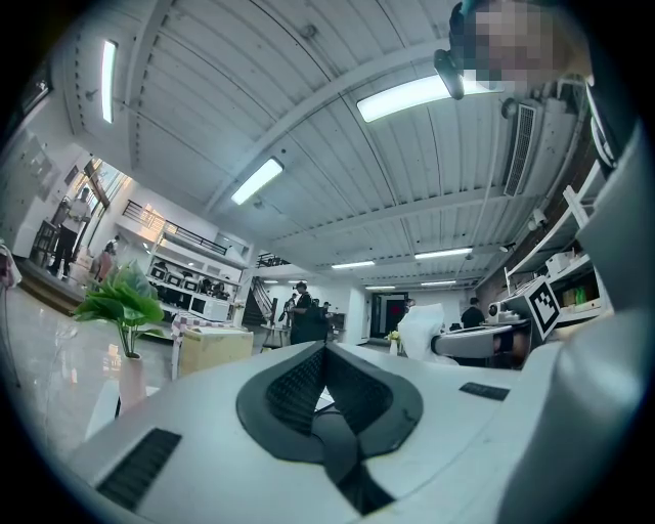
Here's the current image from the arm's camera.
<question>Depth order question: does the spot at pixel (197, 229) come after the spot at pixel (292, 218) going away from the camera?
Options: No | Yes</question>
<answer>Yes</answer>
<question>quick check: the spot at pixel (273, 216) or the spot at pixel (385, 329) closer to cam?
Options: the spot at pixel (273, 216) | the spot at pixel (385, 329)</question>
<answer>the spot at pixel (273, 216)</answer>
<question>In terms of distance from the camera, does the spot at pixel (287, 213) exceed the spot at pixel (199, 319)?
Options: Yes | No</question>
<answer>Yes</answer>
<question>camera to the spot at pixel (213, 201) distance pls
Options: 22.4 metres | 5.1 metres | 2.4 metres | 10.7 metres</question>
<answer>2.4 metres</answer>
